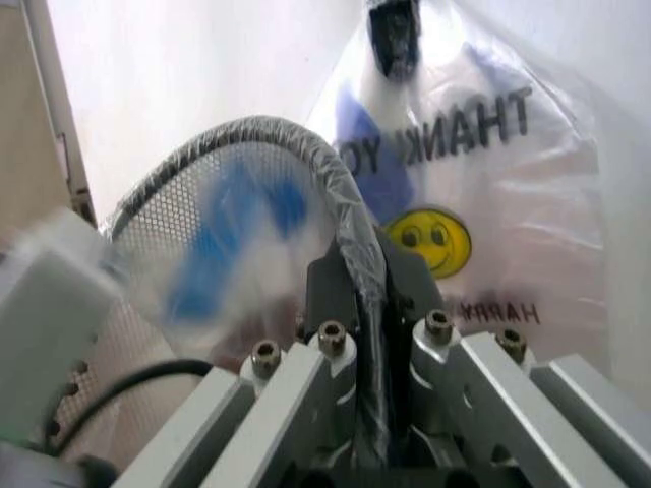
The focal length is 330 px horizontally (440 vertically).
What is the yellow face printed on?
A translucent plastic bag
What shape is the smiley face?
Round
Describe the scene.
A metallic gripper is at the plastic-covered rim of a mesh container. A translucent plastic bag with mirrored lettering and a yellow smiley face spreads out against a pale surface. Blurry blue and white shapes appear on the left.
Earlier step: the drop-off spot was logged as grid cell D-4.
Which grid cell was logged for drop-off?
Grid cell D-4
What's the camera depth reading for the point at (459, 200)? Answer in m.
About 0.333m.
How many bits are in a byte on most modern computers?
Eight
